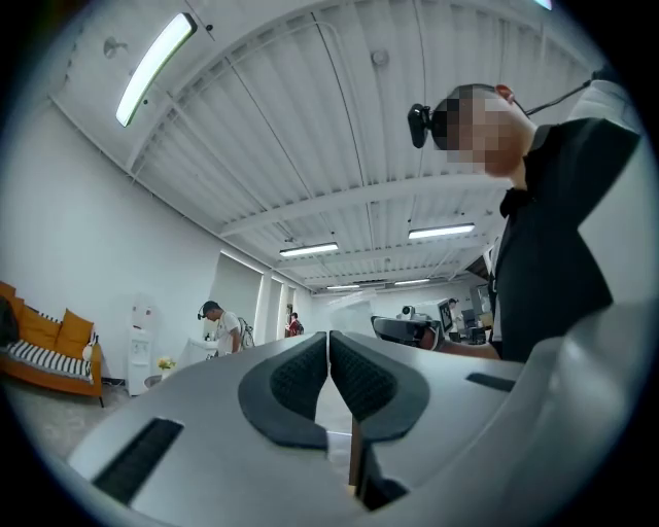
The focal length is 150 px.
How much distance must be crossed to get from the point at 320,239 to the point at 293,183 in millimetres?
1471

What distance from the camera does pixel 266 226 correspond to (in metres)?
2.806

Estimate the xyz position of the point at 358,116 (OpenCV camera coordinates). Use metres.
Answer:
(0.293, -1.311, 1.124)

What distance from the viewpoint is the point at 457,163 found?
4.620 ft

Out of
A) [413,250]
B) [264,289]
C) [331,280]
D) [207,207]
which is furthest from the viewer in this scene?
[331,280]

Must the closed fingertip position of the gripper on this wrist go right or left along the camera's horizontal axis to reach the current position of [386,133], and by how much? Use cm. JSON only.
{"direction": "right", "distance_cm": 58.7}

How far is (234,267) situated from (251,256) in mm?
625

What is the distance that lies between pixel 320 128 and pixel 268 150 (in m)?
0.632

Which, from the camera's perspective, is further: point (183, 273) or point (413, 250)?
point (413, 250)

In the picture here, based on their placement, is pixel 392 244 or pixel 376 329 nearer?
pixel 376 329

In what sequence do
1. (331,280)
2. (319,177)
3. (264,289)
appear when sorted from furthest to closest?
(331,280) → (264,289) → (319,177)

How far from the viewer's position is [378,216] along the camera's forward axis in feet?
8.157

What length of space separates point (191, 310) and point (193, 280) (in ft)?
1.712

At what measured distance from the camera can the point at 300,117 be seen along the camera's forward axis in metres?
1.145

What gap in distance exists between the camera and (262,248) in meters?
3.632

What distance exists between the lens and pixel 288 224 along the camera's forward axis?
9.046ft

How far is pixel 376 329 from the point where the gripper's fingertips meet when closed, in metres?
0.125

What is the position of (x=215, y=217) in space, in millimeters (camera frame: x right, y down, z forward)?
(-2094, -743, 2476)

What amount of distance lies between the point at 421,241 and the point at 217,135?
402.7cm

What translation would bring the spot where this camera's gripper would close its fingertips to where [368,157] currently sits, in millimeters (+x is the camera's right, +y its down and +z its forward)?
(450, -1175, 1423)

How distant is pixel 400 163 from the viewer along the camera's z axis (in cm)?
154.6

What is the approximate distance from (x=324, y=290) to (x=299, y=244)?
94.60 inches

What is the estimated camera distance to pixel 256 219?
2373 millimetres

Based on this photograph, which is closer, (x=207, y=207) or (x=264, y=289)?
(x=207, y=207)

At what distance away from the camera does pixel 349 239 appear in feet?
10.497

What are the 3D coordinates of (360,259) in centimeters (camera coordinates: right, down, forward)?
(82.2, 6.5, 372.8)

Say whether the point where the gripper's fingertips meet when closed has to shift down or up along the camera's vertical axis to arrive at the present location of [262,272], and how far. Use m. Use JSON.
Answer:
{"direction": "down", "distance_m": 0.374}
